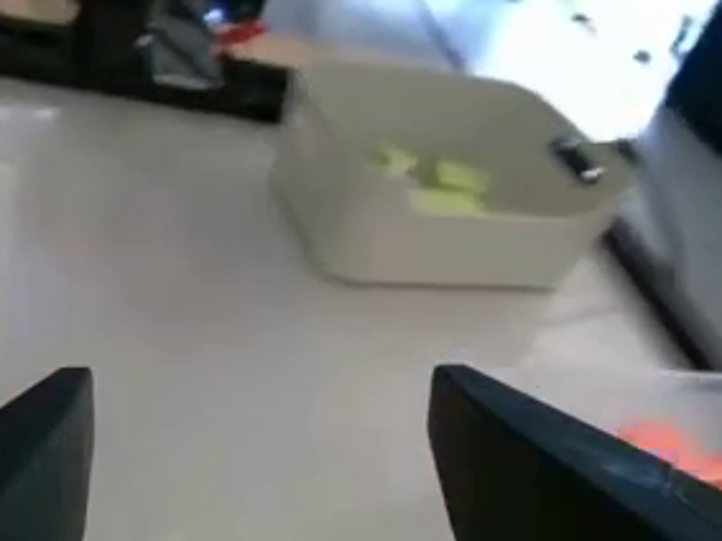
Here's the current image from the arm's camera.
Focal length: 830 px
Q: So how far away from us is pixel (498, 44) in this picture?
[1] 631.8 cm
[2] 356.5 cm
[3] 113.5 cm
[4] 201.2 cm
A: 2
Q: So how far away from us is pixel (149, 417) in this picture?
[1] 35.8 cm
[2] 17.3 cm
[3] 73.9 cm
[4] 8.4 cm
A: 1
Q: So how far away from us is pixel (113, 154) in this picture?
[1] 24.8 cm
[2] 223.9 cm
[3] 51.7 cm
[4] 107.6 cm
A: 3
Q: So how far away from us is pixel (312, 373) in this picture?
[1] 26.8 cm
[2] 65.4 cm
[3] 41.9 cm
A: 3
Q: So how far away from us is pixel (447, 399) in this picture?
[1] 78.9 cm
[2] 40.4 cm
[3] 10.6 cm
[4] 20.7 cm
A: 3
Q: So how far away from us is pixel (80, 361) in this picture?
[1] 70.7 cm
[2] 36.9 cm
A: 2
